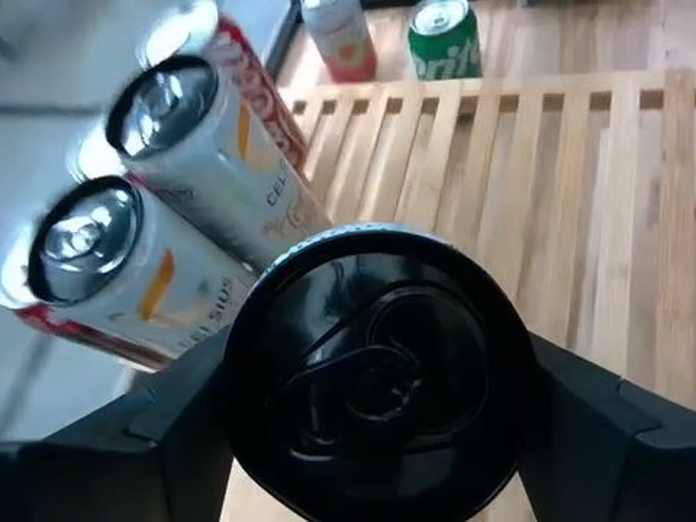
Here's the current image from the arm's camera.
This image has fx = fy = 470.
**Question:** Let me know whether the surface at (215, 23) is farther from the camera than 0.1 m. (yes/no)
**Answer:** yes

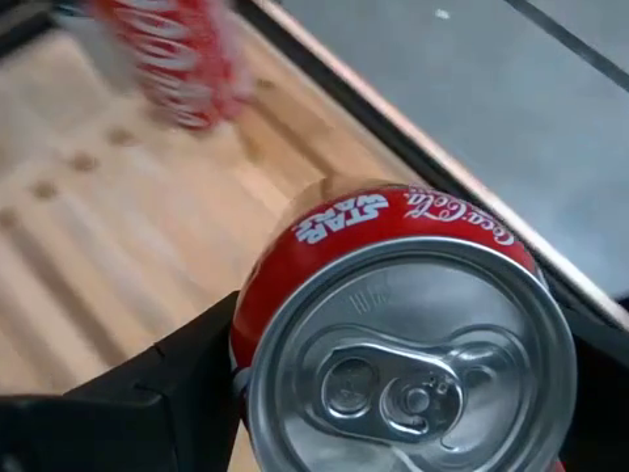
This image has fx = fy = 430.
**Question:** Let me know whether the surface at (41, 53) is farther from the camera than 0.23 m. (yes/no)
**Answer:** yes

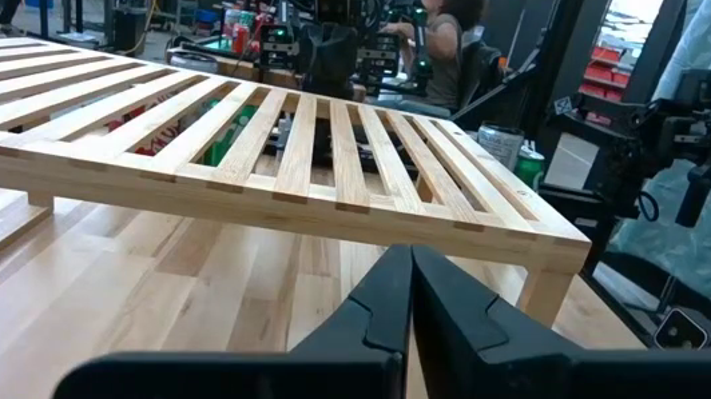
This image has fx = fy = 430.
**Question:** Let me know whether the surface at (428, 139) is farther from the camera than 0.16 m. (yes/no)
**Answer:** yes

